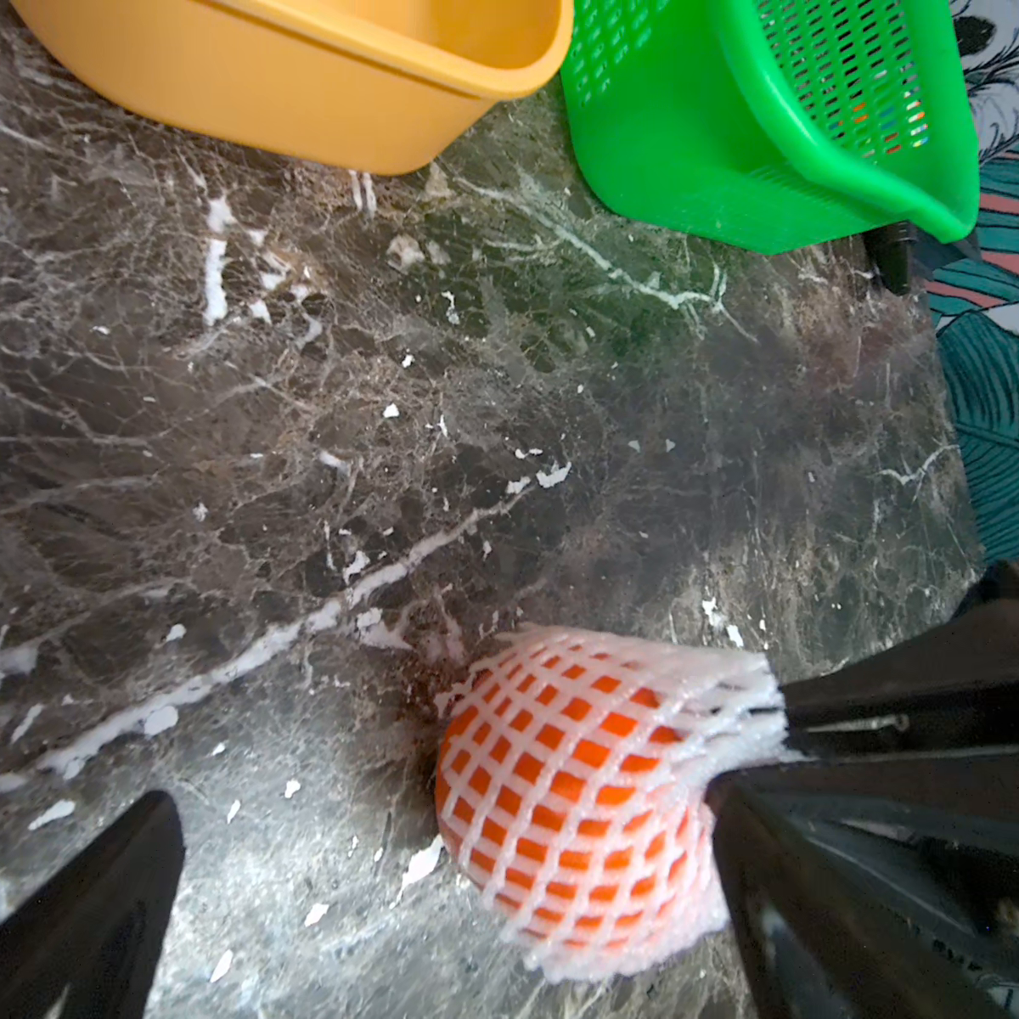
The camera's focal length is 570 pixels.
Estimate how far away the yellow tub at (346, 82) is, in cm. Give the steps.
Real size ≈ 12.2 cm
Edge pixels: (90, 87), (539, 87)
Size in the image = 539 - 90 = 449 px
Distance from the camera = focal length · real size / size in the image = 570 · 12.2 / 449 = 15.5 cm
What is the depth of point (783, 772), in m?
0.134
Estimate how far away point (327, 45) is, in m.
0.138
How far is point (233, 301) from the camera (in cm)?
17.5
